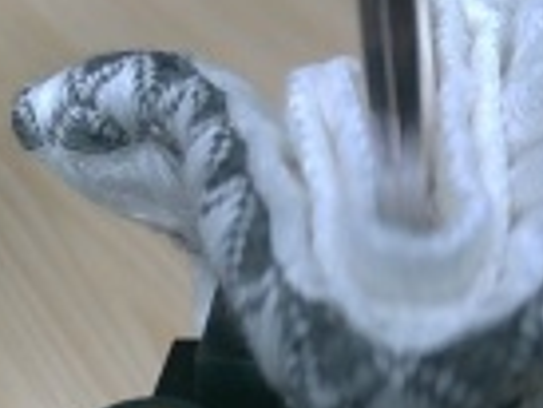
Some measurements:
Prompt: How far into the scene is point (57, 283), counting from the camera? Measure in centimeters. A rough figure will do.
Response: 22 cm

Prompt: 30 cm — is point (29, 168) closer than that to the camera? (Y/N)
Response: Y

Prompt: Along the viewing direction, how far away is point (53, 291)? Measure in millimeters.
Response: 214 mm

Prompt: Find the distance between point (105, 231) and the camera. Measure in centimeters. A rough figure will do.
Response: 22 cm

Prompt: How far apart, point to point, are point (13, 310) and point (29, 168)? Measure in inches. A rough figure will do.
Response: 2 in

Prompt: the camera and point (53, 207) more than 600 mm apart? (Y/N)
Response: N

